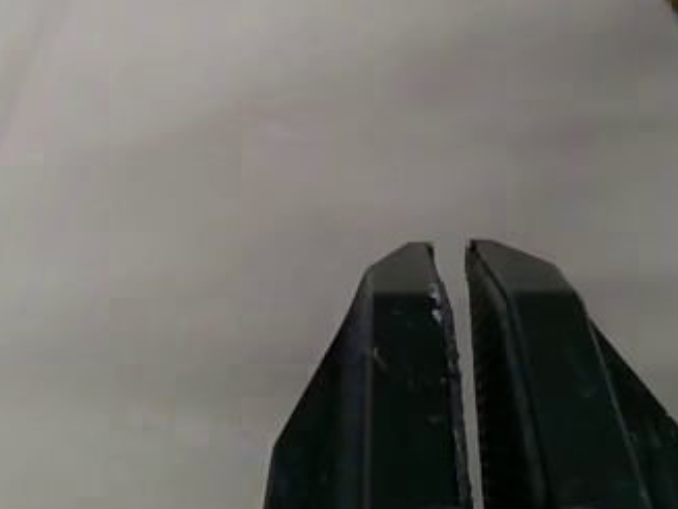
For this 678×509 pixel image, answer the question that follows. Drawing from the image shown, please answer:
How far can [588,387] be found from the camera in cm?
6.7

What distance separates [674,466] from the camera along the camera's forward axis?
0.211ft

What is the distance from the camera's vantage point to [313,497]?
0.209ft

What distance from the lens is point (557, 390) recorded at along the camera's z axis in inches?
2.64

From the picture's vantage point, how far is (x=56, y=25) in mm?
287

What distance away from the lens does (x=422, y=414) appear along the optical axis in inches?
2.61

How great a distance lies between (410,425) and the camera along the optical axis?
0.065m
